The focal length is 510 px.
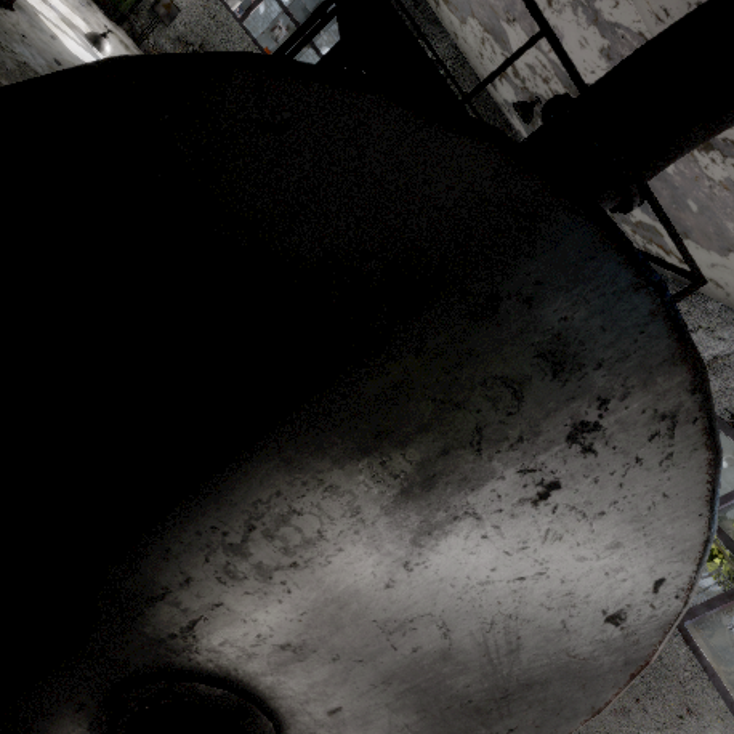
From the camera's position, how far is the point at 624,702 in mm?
7206

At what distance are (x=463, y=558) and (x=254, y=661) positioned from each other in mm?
1079

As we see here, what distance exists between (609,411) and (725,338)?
34.6 feet

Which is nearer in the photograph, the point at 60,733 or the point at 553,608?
the point at 553,608

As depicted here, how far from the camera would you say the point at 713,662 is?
21.2 m

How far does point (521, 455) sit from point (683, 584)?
36.4 inches

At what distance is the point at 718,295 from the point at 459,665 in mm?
11330

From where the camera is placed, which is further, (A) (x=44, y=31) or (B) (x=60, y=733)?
(A) (x=44, y=31)

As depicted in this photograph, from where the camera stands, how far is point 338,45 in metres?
3.53

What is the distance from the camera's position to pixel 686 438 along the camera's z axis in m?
1.87

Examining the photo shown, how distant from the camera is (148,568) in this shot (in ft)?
6.80

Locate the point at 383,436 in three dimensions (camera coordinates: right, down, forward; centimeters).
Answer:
(5, 24, 183)

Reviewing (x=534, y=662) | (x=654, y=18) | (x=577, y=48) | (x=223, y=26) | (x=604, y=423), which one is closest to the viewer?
(x=604, y=423)

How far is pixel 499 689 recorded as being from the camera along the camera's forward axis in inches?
96.0

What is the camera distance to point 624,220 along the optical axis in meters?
12.7

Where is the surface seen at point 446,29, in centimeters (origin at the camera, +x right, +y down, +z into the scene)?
(218, -949, 1417)

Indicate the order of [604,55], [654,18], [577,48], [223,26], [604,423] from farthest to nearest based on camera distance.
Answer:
[223,26] > [577,48] > [604,55] > [654,18] > [604,423]

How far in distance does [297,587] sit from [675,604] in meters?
1.53

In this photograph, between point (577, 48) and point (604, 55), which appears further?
point (577, 48)

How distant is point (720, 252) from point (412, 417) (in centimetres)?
1009

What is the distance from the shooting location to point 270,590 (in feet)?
7.03

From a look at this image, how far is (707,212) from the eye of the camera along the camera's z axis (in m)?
8.87

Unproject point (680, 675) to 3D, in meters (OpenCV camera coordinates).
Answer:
(3.92, 3.88, 7.04)
